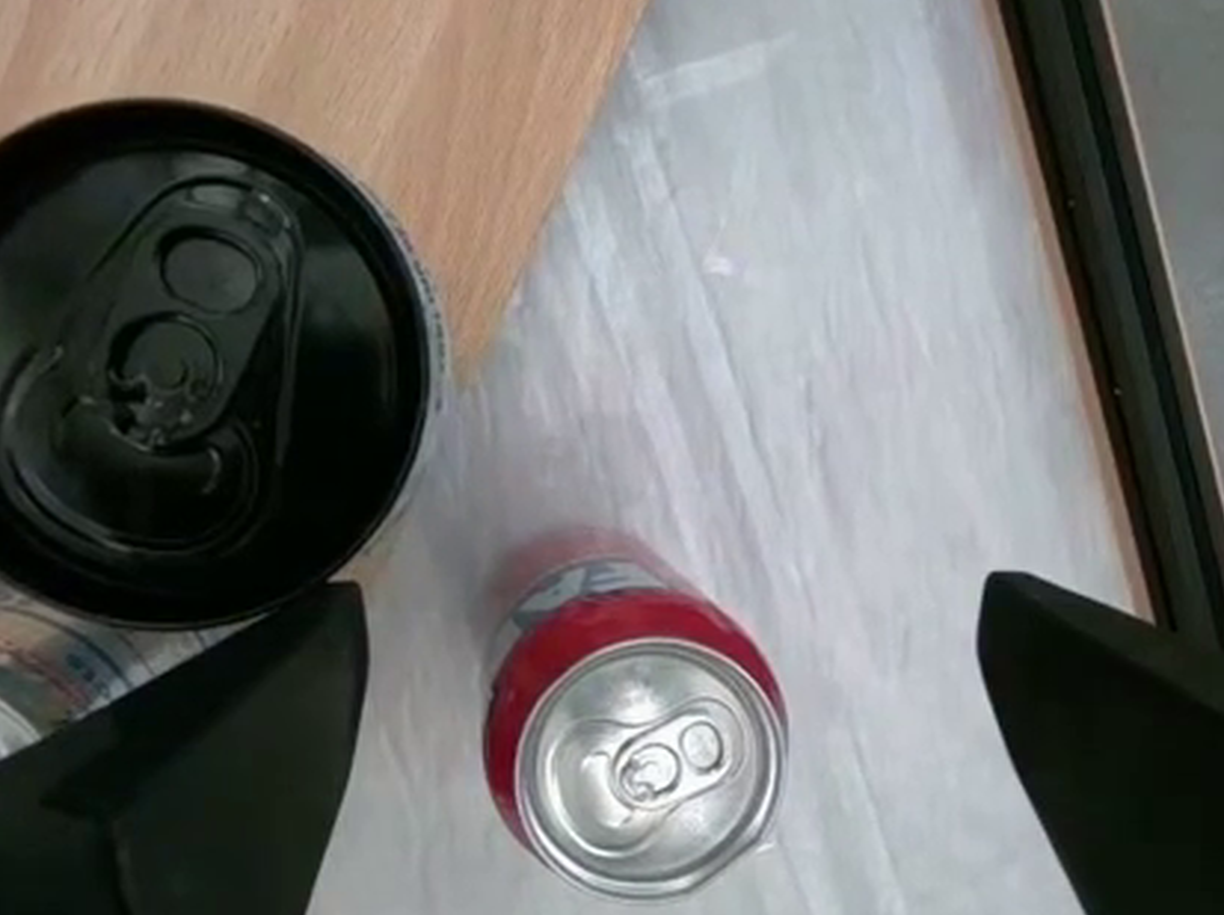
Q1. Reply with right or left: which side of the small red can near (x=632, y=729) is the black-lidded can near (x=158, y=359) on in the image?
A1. Left.

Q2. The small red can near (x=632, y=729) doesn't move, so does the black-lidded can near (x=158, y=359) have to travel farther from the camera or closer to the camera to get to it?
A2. Farther.

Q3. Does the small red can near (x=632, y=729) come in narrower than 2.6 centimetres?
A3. No.

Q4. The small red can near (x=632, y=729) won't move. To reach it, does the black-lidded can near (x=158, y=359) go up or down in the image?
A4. Down.

